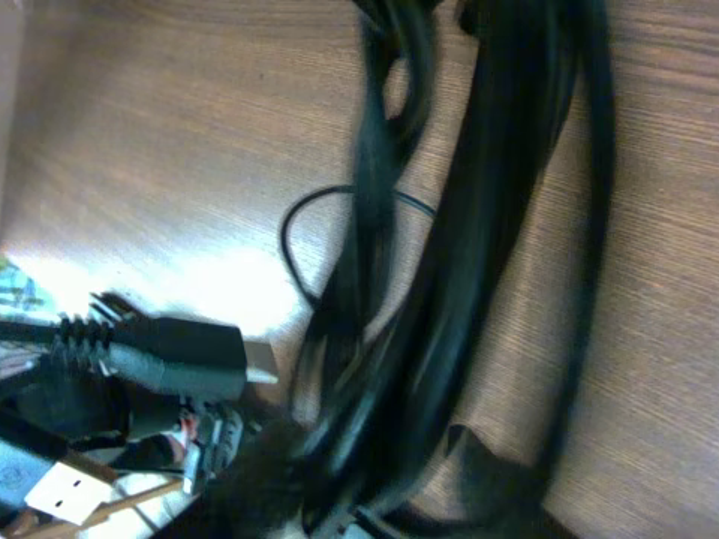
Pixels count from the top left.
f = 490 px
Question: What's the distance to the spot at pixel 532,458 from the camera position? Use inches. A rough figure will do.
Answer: Looks like 12 in.

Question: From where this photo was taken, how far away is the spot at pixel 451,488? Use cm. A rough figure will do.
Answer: That's 34 cm.

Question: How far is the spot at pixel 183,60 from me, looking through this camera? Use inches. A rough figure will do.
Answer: Close to 20 in.

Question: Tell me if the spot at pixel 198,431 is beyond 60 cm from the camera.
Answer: no

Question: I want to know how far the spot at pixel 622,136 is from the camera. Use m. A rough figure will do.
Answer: Maybe 0.28 m.

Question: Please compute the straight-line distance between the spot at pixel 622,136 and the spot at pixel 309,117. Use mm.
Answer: About 244 mm, straight-line.

